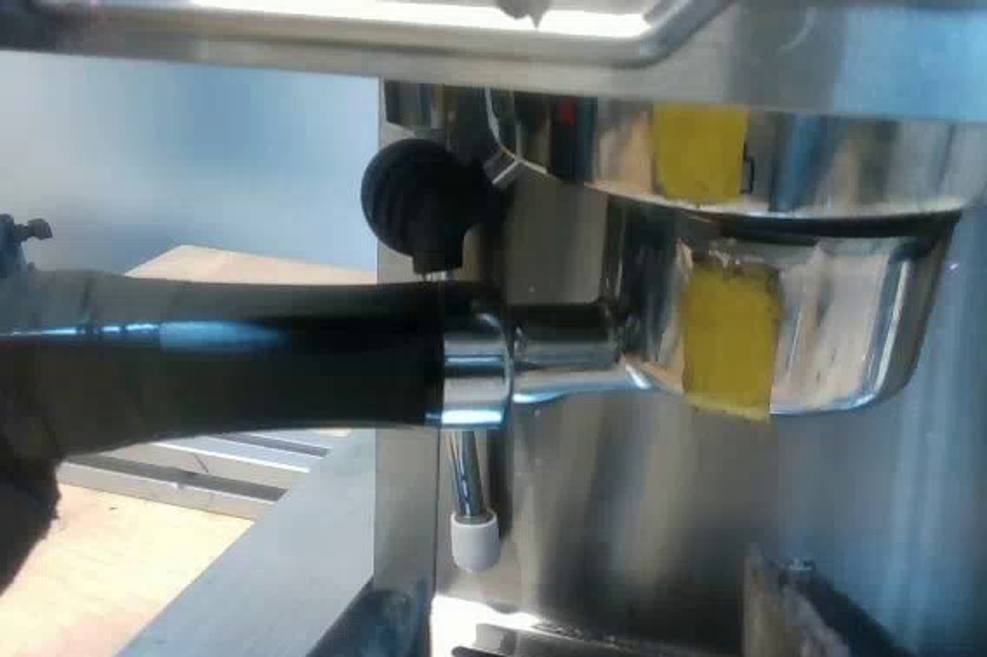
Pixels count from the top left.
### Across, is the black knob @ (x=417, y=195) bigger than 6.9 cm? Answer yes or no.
no

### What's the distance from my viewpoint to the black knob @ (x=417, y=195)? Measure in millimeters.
245 mm

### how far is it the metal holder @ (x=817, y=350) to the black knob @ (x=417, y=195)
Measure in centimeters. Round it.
11 cm

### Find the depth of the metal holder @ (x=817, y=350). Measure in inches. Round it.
7 in

